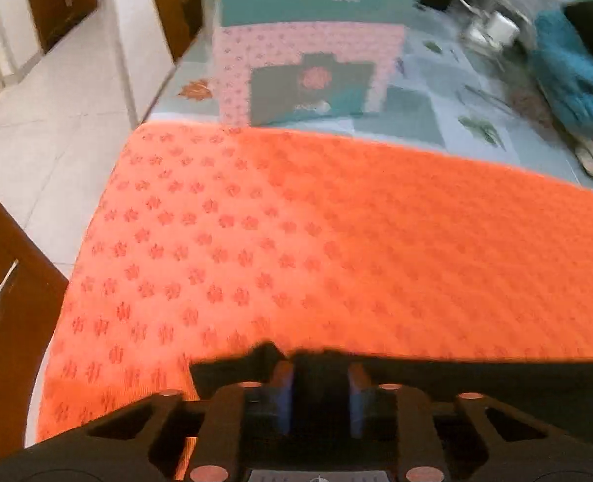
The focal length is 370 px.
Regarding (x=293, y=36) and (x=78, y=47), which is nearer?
(x=293, y=36)

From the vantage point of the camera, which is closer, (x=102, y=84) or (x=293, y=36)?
(x=293, y=36)

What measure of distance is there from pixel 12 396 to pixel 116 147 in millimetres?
1457

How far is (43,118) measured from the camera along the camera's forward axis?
1683mm

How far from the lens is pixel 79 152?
1511 millimetres

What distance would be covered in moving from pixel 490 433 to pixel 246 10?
290mm

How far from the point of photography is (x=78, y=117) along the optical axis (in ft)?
5.55

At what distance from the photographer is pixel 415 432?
0.230 feet

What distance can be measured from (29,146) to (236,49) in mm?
1899

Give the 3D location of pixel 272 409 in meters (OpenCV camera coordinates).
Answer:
(-0.007, 0.046, 0.094)

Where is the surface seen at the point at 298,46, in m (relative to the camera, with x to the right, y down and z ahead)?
(-0.001, -0.161, 0.275)

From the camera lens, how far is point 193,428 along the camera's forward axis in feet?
0.29

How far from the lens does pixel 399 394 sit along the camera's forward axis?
9.2cm

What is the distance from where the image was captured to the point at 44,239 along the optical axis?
1206 mm

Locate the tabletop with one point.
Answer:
(427, 102)

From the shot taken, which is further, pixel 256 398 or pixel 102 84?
pixel 102 84

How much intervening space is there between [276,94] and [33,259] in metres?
0.33

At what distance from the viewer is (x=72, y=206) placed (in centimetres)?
131.0
